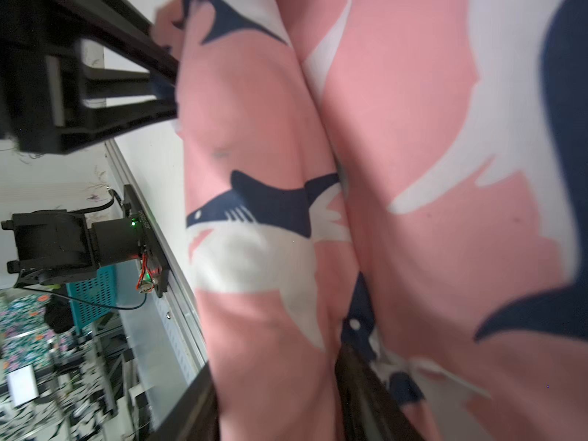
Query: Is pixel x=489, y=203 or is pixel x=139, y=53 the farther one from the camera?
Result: pixel x=139, y=53
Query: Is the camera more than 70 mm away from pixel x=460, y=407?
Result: yes
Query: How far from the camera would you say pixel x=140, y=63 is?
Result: about 118 mm
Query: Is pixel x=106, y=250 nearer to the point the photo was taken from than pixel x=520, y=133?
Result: no
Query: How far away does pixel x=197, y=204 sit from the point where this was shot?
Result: about 77 mm
